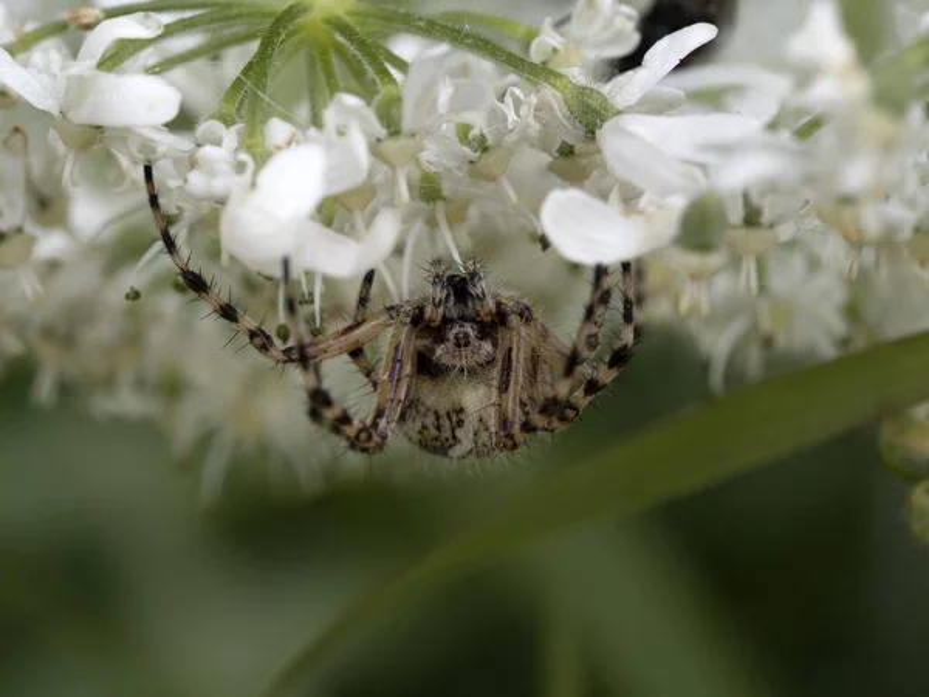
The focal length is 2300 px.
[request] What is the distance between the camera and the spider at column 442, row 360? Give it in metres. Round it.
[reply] 0.08 metres
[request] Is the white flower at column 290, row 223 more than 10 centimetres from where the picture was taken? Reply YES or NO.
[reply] NO
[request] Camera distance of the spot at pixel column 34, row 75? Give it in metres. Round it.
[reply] 0.07 metres
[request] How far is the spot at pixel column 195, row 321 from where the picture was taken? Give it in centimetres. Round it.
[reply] 9 centimetres
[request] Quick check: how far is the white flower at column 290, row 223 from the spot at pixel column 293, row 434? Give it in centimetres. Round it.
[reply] 4 centimetres
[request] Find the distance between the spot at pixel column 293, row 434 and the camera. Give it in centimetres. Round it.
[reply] 10 centimetres
